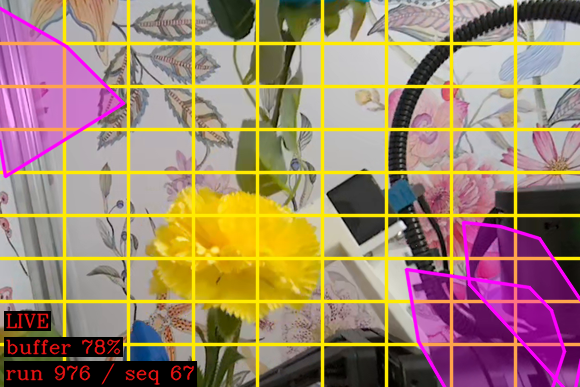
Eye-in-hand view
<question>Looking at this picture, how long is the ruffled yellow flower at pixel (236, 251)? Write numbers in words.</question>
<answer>Three inches</answer>
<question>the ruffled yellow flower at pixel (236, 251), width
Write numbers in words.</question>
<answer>Two inches</answer>
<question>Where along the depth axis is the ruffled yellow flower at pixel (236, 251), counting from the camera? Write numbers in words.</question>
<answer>Seven inches</answer>
